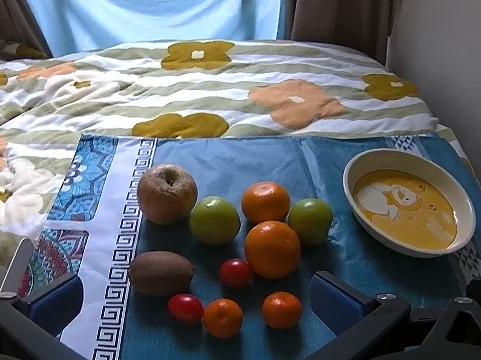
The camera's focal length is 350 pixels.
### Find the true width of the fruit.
0.057 meters.

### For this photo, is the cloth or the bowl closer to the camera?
The bowl.

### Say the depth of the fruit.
0.386 meters.

